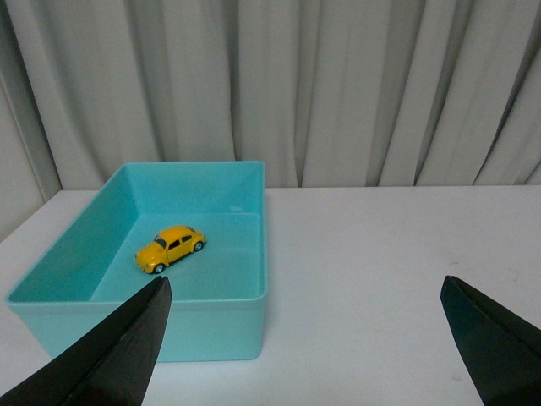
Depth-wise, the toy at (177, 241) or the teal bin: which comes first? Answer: The teal bin
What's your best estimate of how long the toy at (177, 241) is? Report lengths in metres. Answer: 0.09 m
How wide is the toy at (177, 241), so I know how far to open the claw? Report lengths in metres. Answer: 0.04 m
